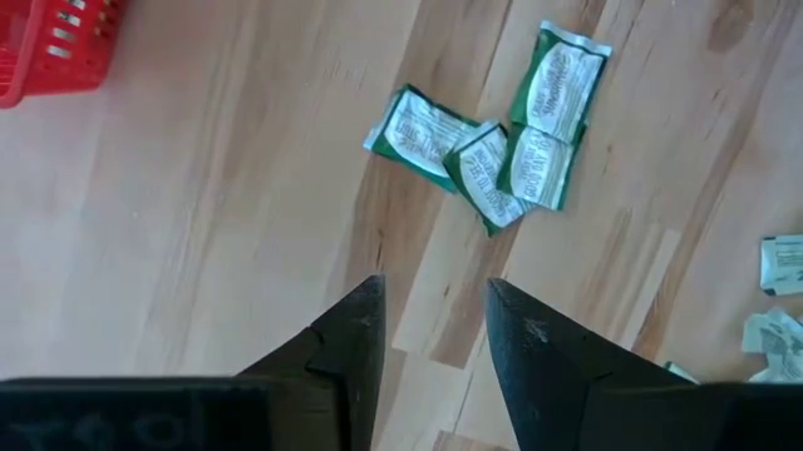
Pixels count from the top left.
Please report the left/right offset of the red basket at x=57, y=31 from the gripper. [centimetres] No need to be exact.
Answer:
That's 15 cm to the left.
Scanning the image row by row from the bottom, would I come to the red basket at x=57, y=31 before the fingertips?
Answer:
No.
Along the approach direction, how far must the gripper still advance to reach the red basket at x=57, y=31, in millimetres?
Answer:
Around 78 mm to go.
